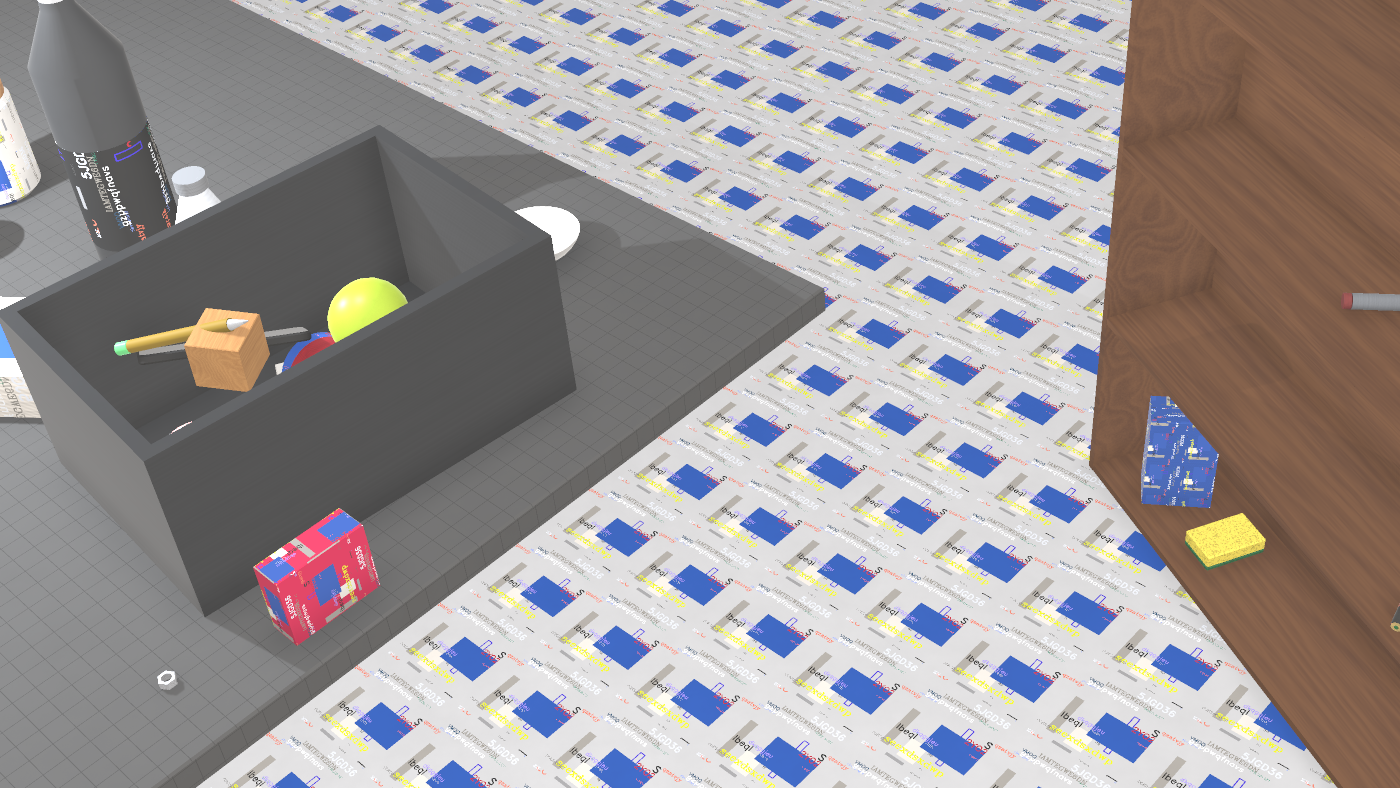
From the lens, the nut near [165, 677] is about 4 feet away.
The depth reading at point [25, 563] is 5 feet.
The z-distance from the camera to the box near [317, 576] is 4 feet.
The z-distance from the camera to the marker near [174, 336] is 5 feet.
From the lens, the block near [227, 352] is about 5 feet away.
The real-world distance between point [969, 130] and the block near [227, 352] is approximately 7 feet.
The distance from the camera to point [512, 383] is 5 feet.
